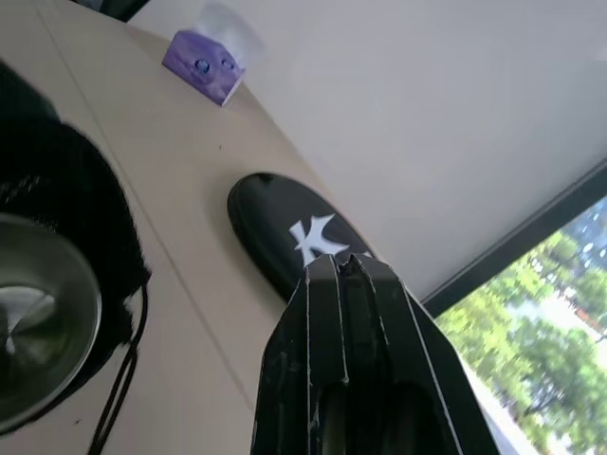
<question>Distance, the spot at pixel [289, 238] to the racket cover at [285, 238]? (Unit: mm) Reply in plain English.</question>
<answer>Straight line: 6 mm.</answer>
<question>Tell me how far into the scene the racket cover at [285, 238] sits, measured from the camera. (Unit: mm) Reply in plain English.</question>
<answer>About 416 mm from the camera.</answer>
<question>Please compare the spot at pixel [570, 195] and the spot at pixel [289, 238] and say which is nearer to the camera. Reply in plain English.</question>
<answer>The spot at pixel [289, 238].</answer>
